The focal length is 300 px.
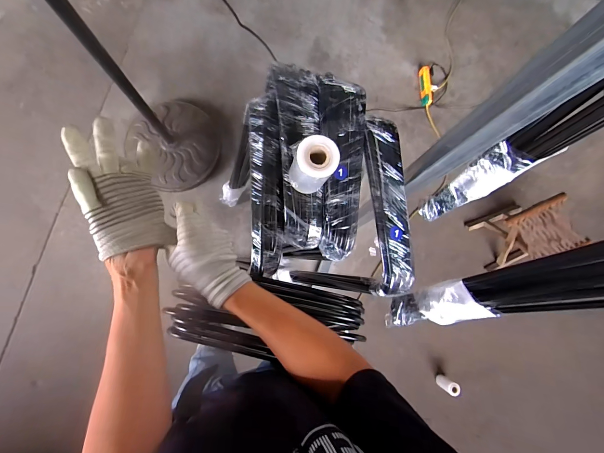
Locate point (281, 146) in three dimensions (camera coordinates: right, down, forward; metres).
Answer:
(-0.035, -0.136, 0.507)

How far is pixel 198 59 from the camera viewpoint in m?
1.394

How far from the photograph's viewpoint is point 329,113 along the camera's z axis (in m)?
0.522

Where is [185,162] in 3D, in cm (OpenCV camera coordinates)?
(-50.8, -27.9, 129.5)

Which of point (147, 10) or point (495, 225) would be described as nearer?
point (495, 225)

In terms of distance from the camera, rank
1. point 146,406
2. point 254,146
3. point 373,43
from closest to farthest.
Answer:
point 146,406, point 254,146, point 373,43

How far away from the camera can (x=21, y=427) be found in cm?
116.3

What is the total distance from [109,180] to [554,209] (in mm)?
1507

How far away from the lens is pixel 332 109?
0.523 meters

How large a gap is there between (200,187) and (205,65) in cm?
60.6

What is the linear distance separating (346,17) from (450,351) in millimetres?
1620

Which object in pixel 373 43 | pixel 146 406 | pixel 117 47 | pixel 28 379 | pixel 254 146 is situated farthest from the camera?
pixel 373 43

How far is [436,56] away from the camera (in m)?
1.460

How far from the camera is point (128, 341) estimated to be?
1.037ft

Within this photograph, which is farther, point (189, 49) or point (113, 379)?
point (189, 49)

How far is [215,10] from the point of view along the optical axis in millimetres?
1494

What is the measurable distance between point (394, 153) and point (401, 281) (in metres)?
0.234

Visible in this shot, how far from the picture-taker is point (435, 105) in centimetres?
155.6

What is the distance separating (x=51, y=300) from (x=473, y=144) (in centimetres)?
162.4

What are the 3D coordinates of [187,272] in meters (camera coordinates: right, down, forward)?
(-0.137, 0.055, 0.355)

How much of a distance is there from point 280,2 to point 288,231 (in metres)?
1.436

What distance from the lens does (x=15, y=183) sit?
1.293 metres

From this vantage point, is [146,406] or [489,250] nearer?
[146,406]
